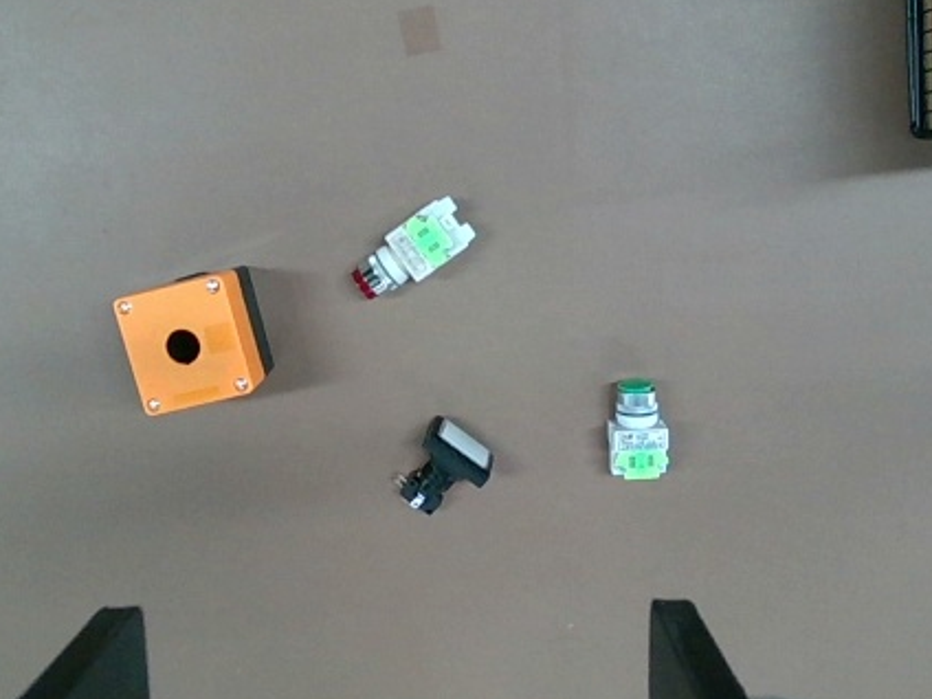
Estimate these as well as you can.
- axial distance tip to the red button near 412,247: 0.395 metres
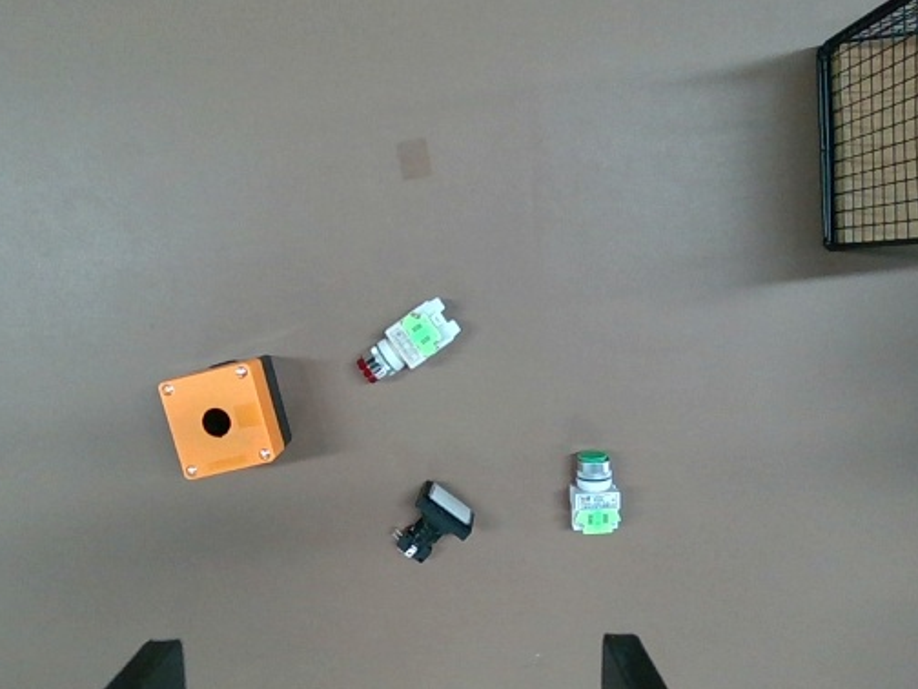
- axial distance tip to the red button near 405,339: 0.391 metres
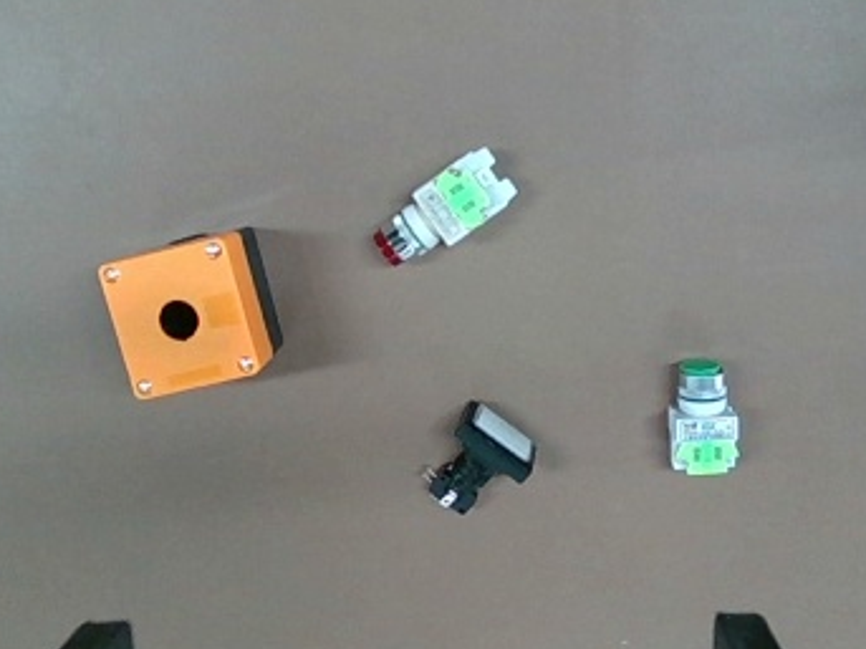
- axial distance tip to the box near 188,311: 0.366 metres
